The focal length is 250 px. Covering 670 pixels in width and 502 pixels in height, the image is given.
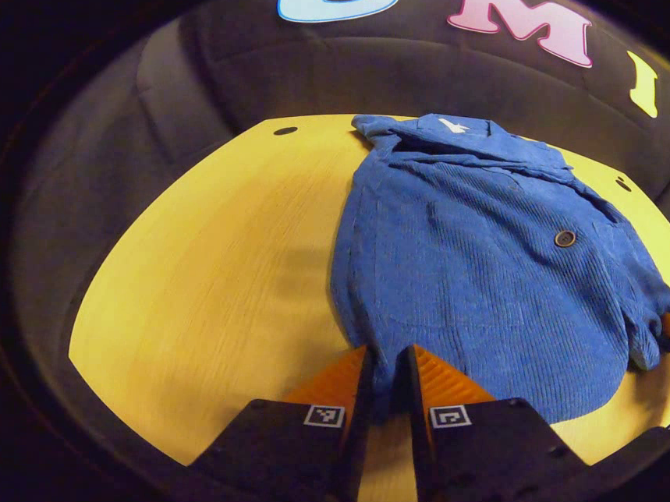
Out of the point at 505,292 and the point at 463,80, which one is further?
the point at 463,80

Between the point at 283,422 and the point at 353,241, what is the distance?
174 millimetres

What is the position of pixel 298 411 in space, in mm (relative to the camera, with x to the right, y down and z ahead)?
(-18, 70, 78)

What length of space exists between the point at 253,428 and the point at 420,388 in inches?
2.98

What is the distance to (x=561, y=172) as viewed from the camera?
255 millimetres

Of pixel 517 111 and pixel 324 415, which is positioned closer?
pixel 324 415

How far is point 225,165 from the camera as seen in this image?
41.3 cm

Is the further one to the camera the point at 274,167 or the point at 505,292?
the point at 274,167

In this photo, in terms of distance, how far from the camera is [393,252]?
0.682 ft

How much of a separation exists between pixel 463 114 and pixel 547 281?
52.9 cm

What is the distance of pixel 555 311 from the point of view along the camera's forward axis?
13.1 centimetres

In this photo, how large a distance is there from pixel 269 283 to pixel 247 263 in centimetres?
3.9

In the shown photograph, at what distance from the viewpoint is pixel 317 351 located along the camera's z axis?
0.16 m

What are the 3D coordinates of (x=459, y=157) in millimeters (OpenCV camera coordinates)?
(162, -149, 289)

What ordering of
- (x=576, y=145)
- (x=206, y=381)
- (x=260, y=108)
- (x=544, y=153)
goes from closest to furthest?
(x=206, y=381)
(x=544, y=153)
(x=576, y=145)
(x=260, y=108)

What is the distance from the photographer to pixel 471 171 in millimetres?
275

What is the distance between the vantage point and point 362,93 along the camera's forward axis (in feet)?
1.63

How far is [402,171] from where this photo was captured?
0.30m

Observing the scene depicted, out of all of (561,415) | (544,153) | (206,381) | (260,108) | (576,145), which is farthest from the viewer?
(260,108)

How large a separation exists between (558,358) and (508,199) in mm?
195

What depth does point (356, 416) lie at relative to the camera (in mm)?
79

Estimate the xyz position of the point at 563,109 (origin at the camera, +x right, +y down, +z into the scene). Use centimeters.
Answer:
(51.1, -41.5, 30.8)

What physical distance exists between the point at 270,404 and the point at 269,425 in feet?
0.04
